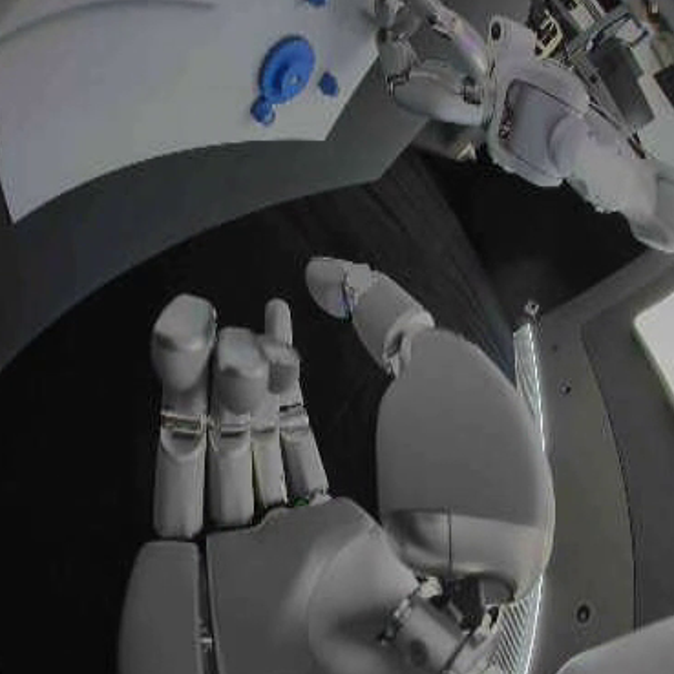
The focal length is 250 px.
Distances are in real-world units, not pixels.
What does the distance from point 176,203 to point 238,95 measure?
11.7 cm

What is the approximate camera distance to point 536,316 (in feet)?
8.077

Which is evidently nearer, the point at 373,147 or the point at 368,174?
the point at 373,147

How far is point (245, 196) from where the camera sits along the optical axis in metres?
0.327

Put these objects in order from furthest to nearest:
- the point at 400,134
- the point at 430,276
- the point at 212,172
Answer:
the point at 430,276 > the point at 400,134 > the point at 212,172

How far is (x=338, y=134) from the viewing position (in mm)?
374

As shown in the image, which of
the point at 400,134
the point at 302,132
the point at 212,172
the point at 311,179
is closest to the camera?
the point at 212,172

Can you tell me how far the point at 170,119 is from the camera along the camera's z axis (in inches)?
5.68

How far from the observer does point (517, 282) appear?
2444 millimetres

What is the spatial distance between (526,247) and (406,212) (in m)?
1.787

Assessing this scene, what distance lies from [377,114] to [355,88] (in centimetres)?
12.6

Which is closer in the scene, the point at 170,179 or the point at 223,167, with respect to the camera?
the point at 170,179

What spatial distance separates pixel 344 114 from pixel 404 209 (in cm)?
146.4

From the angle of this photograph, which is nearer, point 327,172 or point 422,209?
point 327,172

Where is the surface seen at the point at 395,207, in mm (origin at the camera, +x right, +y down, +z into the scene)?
(394, -704, 1559)

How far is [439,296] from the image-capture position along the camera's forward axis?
1657 millimetres

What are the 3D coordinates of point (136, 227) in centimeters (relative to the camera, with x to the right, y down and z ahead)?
(-20.8, -9.6, 19.7)

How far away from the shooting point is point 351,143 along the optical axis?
43.4cm

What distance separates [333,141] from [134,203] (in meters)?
0.326

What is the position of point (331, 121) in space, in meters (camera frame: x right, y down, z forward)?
(-0.007, -0.262, 0.322)

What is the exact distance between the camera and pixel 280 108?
9.11 inches

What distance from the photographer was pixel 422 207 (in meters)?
1.866

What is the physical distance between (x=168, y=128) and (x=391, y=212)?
1535 mm
